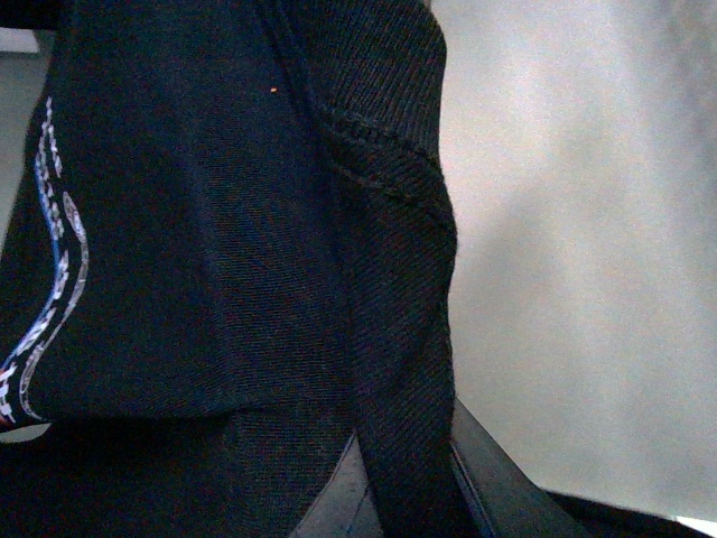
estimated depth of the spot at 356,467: 65 millimeters
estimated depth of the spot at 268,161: 98 millimeters
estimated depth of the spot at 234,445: 96 millimeters
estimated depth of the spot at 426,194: 68 millimeters
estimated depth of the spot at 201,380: 111 millimeters
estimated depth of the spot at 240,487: 96 millimeters
